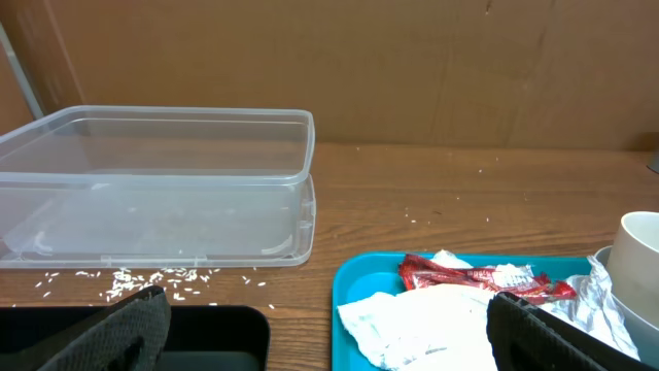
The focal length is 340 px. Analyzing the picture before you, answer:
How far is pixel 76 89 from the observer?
545mm

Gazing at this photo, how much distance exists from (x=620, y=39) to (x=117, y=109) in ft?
2.456

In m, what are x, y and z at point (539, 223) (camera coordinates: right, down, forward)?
(0.263, 0.046, 0.420)

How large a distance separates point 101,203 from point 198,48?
0.323 metres

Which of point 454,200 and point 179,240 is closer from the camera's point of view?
point 179,240

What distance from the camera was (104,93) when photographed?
1.806 ft

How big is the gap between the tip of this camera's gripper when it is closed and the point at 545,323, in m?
0.053

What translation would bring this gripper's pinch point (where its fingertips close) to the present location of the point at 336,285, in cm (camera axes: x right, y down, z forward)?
(0.5, 5.5, 20.3)

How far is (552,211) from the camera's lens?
0.442m

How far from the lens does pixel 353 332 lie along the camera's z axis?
258mm

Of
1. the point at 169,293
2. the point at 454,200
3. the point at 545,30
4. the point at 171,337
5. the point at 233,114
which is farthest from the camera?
the point at 545,30

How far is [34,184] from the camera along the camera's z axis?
271 millimetres

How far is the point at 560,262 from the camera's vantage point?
0.329 m

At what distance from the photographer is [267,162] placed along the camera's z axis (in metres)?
0.453

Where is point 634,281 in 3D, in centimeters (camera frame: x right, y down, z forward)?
(22.8, 7.1, 24.8)

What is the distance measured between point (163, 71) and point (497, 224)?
1.783ft

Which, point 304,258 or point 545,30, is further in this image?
point 545,30

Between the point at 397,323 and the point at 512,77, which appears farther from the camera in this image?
the point at 512,77

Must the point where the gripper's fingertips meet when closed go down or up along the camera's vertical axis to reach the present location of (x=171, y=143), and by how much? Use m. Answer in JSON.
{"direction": "up", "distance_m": 0.090}

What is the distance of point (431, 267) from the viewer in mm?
310

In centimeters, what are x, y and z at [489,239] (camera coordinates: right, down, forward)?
(18.5, 6.2, 38.8)

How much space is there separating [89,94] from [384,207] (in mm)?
518

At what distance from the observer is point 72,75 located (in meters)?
0.534

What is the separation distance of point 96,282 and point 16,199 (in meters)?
0.097

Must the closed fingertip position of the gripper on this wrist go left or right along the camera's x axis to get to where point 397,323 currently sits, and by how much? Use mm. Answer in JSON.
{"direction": "right", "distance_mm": 52}

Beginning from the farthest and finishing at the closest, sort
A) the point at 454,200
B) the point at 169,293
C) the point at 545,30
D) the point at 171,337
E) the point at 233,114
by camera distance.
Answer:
the point at 545,30 → the point at 454,200 → the point at 233,114 → the point at 169,293 → the point at 171,337

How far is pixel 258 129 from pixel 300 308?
0.228 metres
